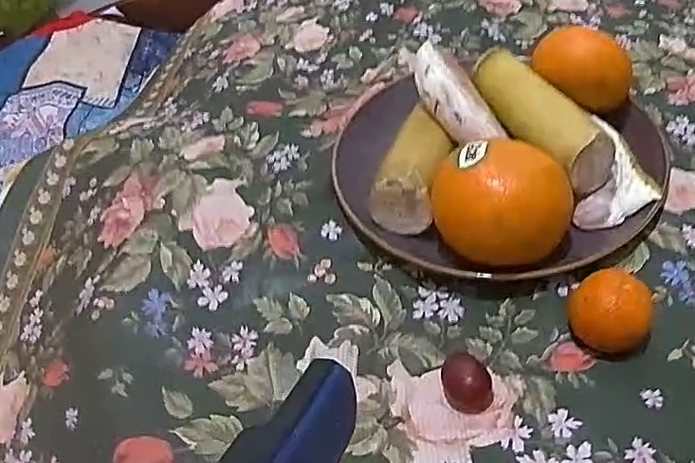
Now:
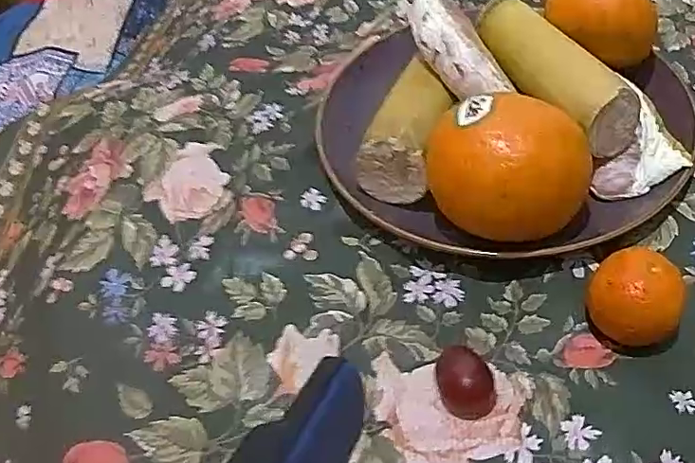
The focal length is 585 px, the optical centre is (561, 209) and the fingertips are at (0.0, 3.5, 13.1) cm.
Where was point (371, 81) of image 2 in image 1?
[379, 127]
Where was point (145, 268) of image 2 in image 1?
[183, 289]
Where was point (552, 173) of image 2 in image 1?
[539, 208]
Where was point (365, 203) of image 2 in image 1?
[378, 233]
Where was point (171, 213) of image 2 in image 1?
[203, 241]
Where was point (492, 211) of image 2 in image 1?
[488, 240]
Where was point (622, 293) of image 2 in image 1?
[598, 307]
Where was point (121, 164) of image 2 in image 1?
[154, 197]
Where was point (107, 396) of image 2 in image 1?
[153, 399]
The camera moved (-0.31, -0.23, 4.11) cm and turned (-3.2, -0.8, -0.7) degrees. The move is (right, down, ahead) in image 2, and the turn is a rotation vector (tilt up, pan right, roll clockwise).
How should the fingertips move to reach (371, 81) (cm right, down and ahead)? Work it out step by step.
Match in image 1: (379, 127)
Lens distortion: too large to triangulate
Depth: about 30.4 cm
Right of the camera: about -10.5 cm
Down from the camera: about -7.1 cm
From the fingertips = (right, down, depth) - fingertips = (-10.5, -7.1, 30.4) - (0.0, 3.5, 13.1) = (-10.5, -10.6, 17.3) cm
Between the fingers? no
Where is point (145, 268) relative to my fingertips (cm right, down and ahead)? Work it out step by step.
Match in image 1: (183, 289)
Lens distortion: too large to triangulate
Depth: about 20.9 cm
Right of the camera: about -18.4 cm
Down from the camera: about 2.6 cm
From the fingertips = (right, down, depth) - fingertips = (-18.4, 2.6, 20.9) - (0.0, 3.5, 13.1) = (-18.4, -0.9, 7.8) cm
Between the fingers? no
